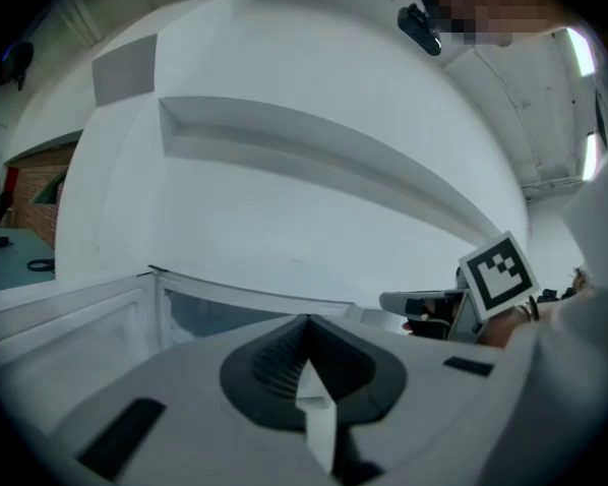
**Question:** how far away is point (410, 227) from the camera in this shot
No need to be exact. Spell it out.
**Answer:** Sixty-two centimetres.

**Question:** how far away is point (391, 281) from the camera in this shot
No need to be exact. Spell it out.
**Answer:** Sixty centimetres.

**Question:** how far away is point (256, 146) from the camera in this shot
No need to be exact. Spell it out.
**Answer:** Forty-nine centimetres.

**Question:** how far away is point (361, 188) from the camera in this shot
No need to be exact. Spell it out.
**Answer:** Fifty-seven centimetres.

